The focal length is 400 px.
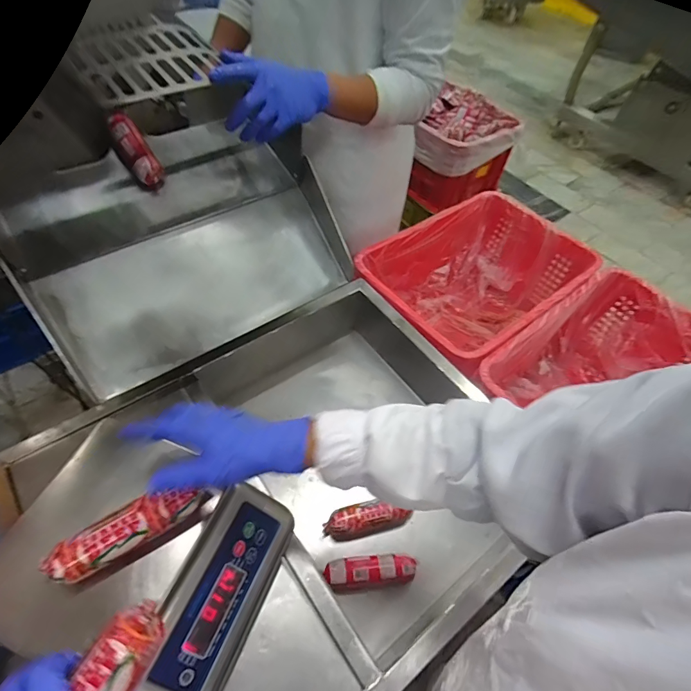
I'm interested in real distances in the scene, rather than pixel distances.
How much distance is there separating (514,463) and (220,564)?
1.138ft

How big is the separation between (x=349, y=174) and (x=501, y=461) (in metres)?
0.712

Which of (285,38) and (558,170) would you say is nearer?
(285,38)

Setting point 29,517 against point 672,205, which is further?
point 672,205

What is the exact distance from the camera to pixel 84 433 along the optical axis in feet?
2.000

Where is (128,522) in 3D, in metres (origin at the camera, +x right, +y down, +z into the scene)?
(-0.209, 0.170, 0.387)

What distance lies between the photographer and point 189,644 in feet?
1.362

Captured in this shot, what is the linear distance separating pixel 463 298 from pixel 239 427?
0.851 m

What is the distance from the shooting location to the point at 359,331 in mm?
902

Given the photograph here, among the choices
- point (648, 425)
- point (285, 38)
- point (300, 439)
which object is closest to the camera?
point (648, 425)

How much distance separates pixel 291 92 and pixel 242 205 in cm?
18.3

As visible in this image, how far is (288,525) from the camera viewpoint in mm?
523

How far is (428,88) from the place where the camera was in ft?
2.290

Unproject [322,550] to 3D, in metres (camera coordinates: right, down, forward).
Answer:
(-0.038, 0.330, 0.650)

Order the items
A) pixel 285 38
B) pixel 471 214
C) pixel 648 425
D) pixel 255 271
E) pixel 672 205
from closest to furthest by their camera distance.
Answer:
pixel 648 425, pixel 255 271, pixel 285 38, pixel 471 214, pixel 672 205

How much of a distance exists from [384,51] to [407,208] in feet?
2.555

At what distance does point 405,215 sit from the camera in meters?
1.463

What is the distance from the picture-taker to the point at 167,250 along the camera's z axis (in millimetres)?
623

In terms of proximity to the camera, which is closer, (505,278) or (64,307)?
(64,307)

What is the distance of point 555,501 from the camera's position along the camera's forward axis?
0.288 meters

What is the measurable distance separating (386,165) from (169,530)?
75.1cm

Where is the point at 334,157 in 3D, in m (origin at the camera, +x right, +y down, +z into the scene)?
(-0.023, -0.386, 0.824)

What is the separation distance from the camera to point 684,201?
2206 mm
